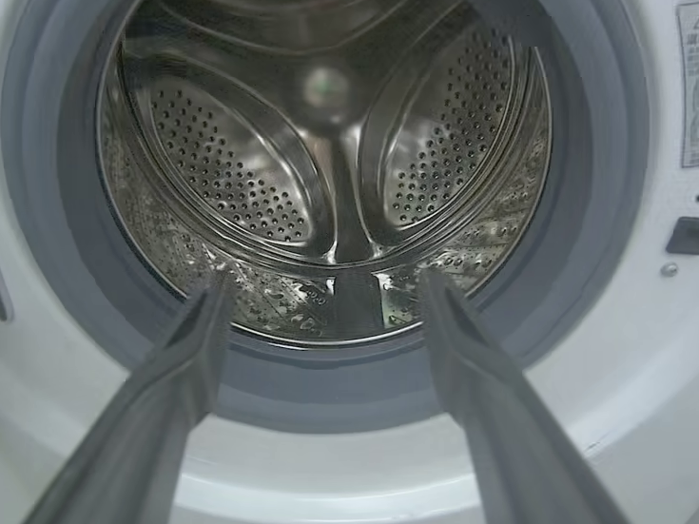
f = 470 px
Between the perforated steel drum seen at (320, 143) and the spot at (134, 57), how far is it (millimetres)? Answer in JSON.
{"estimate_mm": 261}
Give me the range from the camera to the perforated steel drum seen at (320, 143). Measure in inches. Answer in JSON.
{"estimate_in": 24.9}
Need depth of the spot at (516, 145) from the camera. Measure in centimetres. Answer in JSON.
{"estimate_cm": 63.9}
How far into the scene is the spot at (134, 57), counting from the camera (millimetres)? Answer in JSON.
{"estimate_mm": 577}
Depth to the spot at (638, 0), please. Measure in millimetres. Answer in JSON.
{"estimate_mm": 204}
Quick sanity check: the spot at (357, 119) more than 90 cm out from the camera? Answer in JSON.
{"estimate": false}
